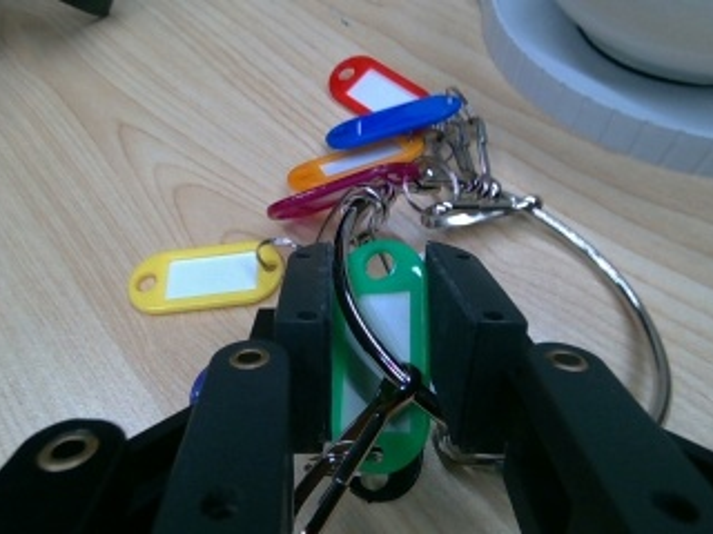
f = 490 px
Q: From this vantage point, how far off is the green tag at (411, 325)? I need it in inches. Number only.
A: 3.7
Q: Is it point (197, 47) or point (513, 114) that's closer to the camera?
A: point (513, 114)
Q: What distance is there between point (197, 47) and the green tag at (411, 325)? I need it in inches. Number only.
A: 7.1
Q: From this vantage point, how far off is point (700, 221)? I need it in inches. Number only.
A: 6.0
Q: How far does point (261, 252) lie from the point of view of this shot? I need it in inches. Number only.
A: 5.9
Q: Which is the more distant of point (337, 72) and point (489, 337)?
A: point (337, 72)
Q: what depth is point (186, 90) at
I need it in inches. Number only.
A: 7.8
